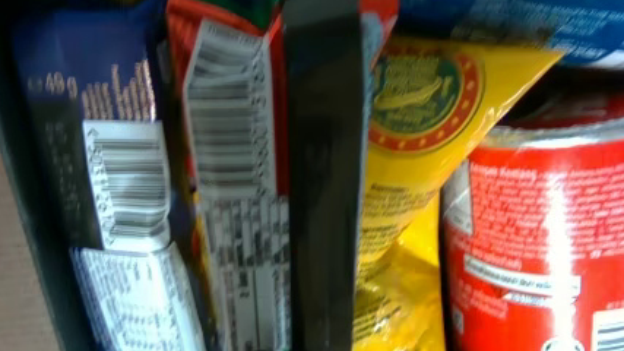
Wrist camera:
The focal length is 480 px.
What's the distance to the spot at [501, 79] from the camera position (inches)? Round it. About 4 inches
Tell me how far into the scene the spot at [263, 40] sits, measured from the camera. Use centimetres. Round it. About 8 centimetres
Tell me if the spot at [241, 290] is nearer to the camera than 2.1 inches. Nope
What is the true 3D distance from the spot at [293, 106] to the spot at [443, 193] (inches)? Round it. About 3 inches
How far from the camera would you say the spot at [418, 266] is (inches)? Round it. About 6 inches
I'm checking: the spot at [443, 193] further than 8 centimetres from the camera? Yep
